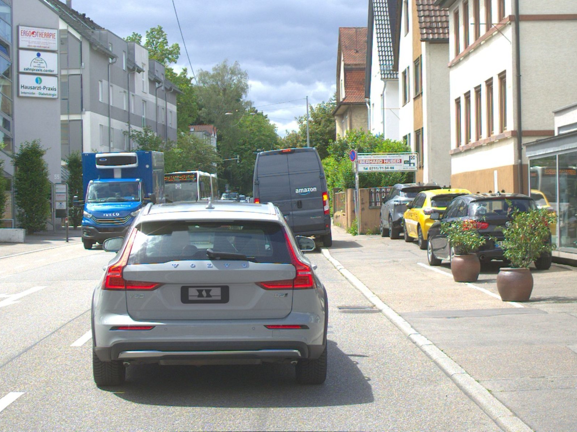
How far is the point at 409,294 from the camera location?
18.9 metres

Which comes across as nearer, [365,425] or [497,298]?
[365,425]

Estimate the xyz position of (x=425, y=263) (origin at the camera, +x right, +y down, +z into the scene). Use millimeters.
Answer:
(2909, 1006, 26322)

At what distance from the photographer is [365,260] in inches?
1112

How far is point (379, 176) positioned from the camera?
159 ft

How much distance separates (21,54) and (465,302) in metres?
41.2

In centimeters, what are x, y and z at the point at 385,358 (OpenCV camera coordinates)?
(93, 135, 1185)

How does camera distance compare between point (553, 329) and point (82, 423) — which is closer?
point (82, 423)

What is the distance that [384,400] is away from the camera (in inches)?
367

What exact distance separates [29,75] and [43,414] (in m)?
47.9

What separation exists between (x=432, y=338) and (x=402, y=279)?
347 inches

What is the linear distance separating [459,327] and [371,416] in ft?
18.7

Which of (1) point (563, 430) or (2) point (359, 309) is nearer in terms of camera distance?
(1) point (563, 430)

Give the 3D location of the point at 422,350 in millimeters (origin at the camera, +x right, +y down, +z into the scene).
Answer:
(1339, 1337, 12359)

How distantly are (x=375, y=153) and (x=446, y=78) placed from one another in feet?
12.7

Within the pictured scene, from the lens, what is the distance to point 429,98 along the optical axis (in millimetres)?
49618

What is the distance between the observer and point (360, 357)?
39.0 feet

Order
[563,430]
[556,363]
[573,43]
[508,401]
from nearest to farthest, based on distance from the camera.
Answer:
1. [563,430]
2. [508,401]
3. [556,363]
4. [573,43]

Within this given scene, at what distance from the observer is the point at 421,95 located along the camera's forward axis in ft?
173

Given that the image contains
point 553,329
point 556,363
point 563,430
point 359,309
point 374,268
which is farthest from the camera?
point 374,268

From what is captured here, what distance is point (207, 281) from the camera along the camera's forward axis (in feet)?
29.1

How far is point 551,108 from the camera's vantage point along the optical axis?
3080cm

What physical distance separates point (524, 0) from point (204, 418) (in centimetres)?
2413
